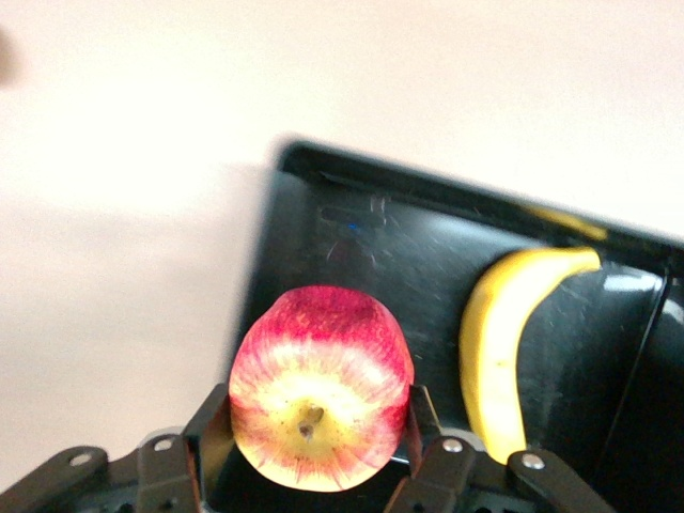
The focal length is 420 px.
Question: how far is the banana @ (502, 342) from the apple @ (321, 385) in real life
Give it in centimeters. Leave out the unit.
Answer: 20.8

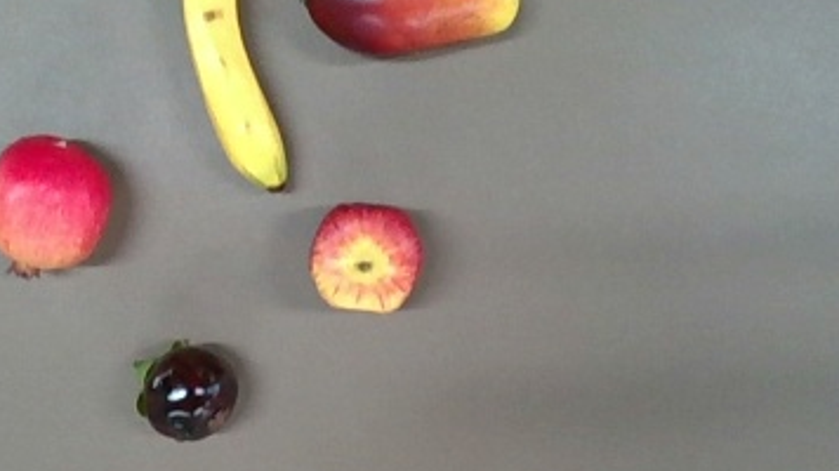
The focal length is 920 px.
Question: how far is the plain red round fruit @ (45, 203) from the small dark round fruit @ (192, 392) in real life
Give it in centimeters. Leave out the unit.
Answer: 14.1

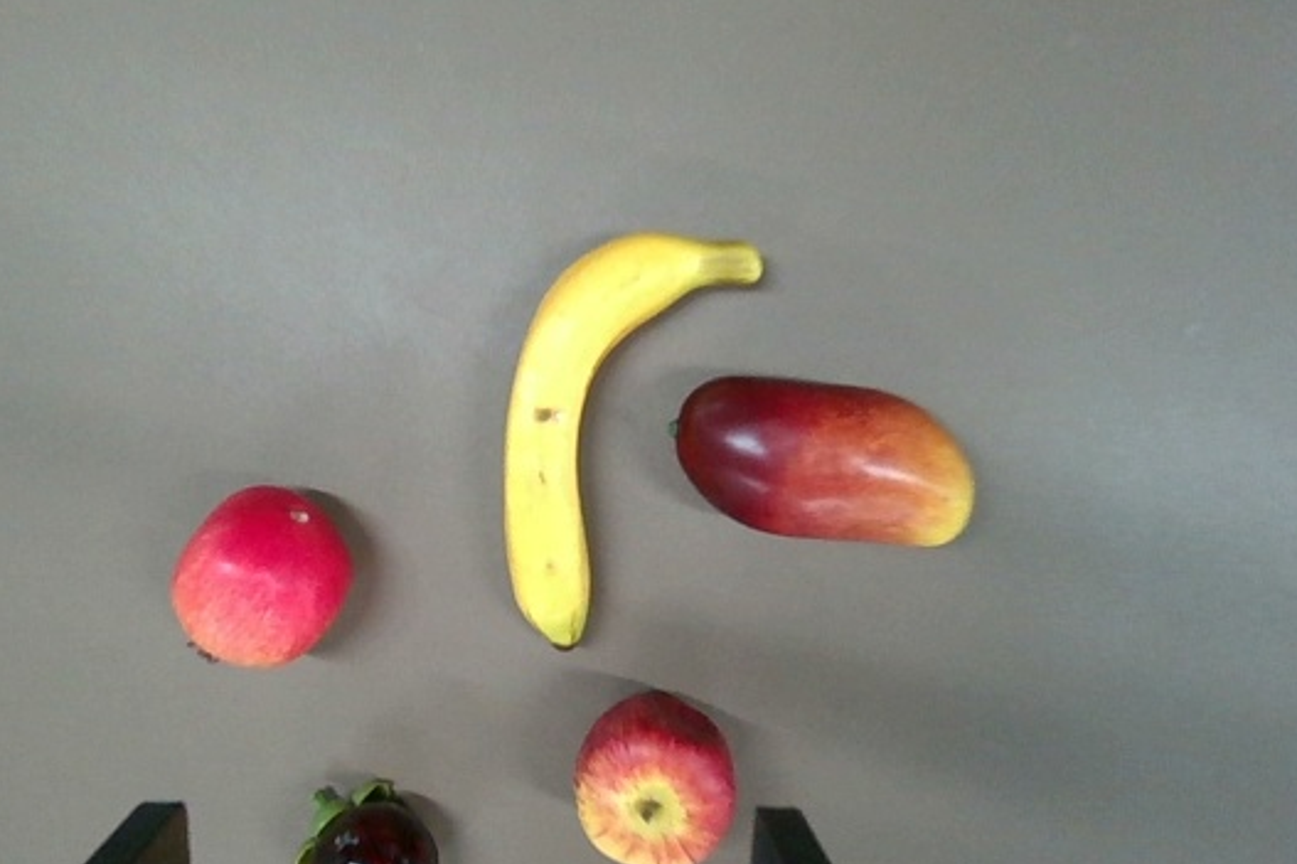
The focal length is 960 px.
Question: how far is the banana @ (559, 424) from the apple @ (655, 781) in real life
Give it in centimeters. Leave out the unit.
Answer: 15.3

